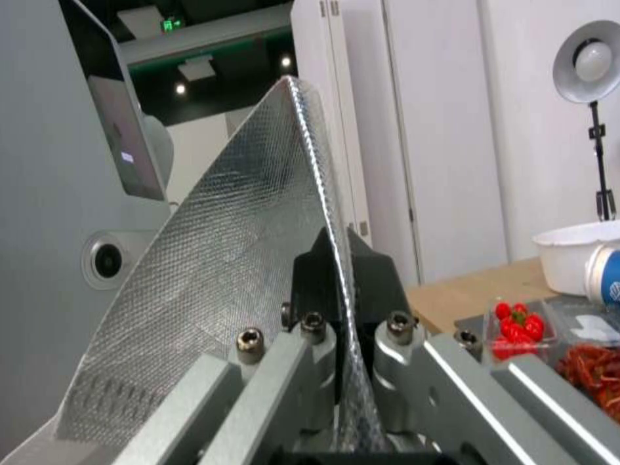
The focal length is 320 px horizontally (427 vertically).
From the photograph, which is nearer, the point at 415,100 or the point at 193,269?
the point at 193,269

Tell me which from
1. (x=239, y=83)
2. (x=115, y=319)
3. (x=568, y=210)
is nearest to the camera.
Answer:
(x=115, y=319)

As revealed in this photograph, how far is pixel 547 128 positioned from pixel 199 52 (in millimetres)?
3516

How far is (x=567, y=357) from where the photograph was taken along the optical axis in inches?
15.49

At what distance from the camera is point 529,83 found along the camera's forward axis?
112.5cm

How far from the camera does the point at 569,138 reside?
101.0 centimetres

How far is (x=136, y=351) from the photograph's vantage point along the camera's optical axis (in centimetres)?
14.7

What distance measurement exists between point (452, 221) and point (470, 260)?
15.2 cm

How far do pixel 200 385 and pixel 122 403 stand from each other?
10.2 centimetres

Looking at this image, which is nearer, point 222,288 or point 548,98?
point 222,288

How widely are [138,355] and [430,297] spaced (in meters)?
0.77

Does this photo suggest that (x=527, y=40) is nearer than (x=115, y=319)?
No

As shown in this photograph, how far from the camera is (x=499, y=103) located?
1.29 m

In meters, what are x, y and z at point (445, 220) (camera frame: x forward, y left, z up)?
(1.328, -0.573, 0.038)

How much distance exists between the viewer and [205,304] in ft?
0.52

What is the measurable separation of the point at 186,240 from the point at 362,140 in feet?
4.02

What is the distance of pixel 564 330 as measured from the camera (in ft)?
1.52

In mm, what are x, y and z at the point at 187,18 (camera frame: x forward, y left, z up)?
(3470, 1341, 1757)

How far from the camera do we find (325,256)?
11.7cm

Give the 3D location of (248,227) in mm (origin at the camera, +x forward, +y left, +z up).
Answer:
(162, 31, 2)

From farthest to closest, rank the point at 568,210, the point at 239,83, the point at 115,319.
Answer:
the point at 239,83
the point at 568,210
the point at 115,319

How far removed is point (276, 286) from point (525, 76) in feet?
4.38

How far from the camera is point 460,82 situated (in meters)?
1.30
